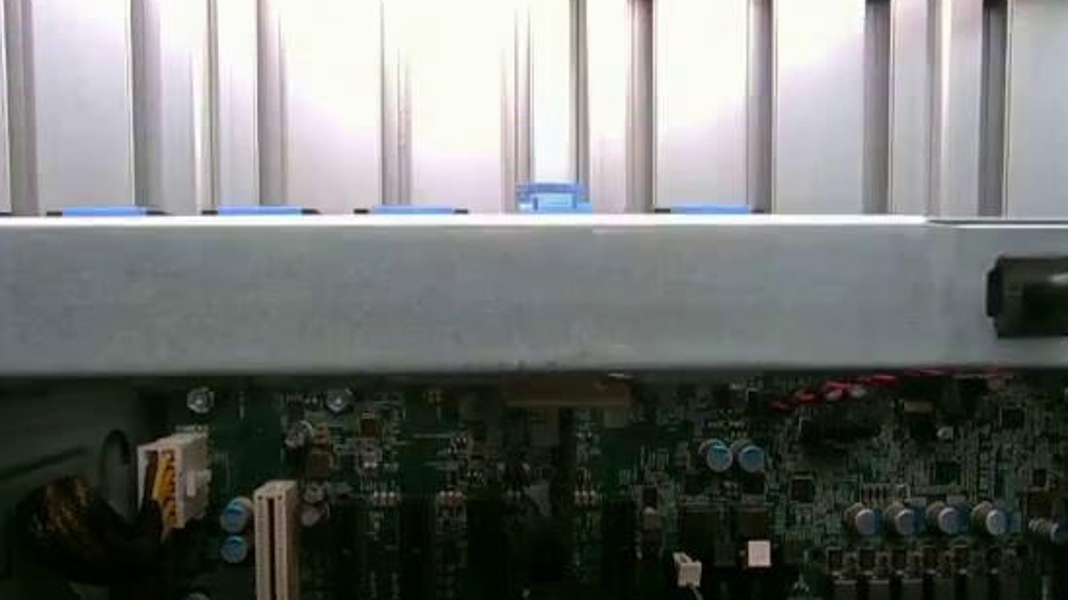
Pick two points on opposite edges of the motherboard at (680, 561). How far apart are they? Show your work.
Physical span ≈ 27.4 cm
Edge pixels: (172, 556), (1049, 566)
Span in the image = √((1049 − 172)² + (566 − 556)²) = 877 px
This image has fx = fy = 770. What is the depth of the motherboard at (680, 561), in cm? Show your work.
Distance = focal length × physical span ÷ span in the image = 770 × 27.4 ÷ 877 = 24.1 cm
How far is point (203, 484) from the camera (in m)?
0.221
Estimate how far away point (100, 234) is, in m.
0.080
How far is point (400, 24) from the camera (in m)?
0.246
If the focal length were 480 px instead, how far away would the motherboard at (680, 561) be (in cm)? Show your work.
Distance = focal length × physical span ÷ span in the image = 480 × 27.4 ÷ 877 = 15.0 cm
